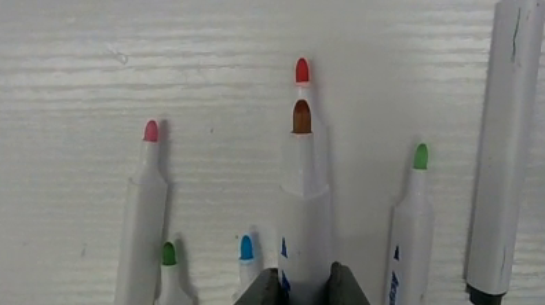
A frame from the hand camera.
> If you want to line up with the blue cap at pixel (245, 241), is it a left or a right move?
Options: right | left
left
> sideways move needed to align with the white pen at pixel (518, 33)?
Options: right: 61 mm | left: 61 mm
right: 61 mm
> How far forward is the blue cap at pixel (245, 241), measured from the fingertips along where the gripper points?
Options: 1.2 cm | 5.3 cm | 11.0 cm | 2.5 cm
2.5 cm
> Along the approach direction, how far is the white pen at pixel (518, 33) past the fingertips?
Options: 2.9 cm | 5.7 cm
5.7 cm
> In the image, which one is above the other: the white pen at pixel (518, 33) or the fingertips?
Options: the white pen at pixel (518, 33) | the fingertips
the white pen at pixel (518, 33)
